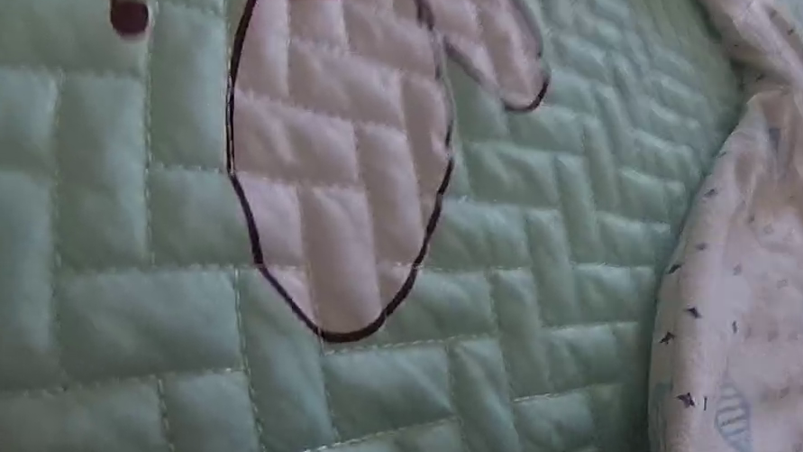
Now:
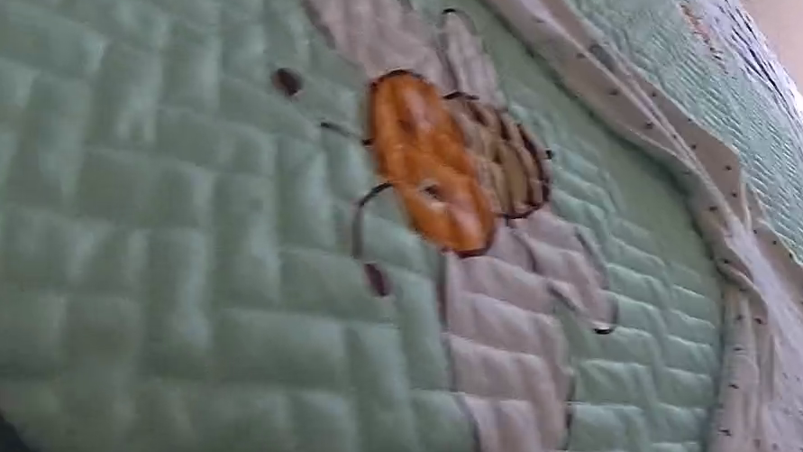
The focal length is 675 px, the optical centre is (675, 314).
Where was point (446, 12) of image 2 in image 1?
out of view
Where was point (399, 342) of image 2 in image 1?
[144, 99]
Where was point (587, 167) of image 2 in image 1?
out of view
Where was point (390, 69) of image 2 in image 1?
out of view
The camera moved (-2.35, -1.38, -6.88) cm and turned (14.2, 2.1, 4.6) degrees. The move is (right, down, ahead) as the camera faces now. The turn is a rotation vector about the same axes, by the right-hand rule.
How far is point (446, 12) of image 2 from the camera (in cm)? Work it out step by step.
Same point in image 1: out of view, so can't triangulate
Depth by eye ≈ 24.8 cm
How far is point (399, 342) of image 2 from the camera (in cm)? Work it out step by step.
Same point in image 1: (144, 99)
Lens distortion: too large to triangulate
Depth by eye ≈ 14.8 cm
